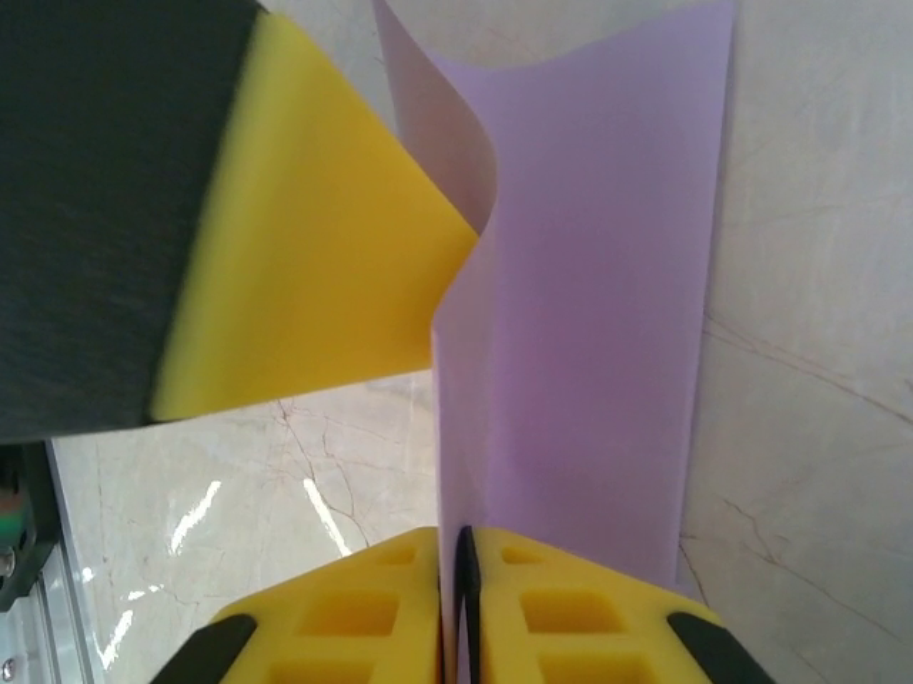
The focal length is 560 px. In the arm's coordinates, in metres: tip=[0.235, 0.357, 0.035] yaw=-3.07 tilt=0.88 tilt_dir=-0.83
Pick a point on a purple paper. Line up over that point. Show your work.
Purple paper: at (568, 319)
Spot straight below the gripper: (534, 536)
Gap right in the image ≈ 0.010 m
Gap up in the image ≈ 0.043 m
Image right, in the arm's axes = (cos(yaw), sin(yaw)) = (cos(-3.07), sin(-3.07)) = (-0.997, -0.072)
Image up, in the arm's axes = (-sin(yaw), cos(yaw)) = (0.072, -0.997)
Move = gap right × image right + gap up × image up = 0.010 × (-0.997, -0.072) + 0.043 × (0.072, -0.997) = (-0.007, -0.044) m
New position = tip + move = (0.235, 0.357) + (-0.007, -0.044) = (0.228, 0.313) m
Length of the move = √((-0.007)² + (-0.044)²) = 0.045 m
Lined up before the move (within 0.02 m)? 0.045 ≥ 0.02, so no
